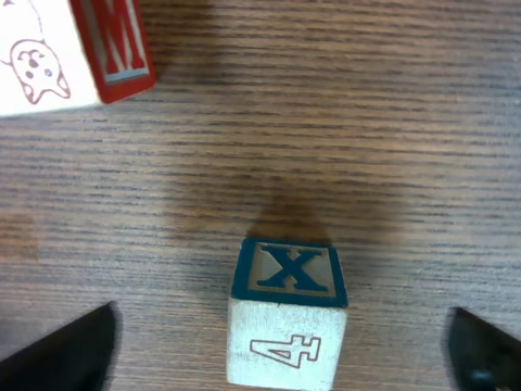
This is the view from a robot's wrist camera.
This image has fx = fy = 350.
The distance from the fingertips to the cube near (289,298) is 1.2 cm.
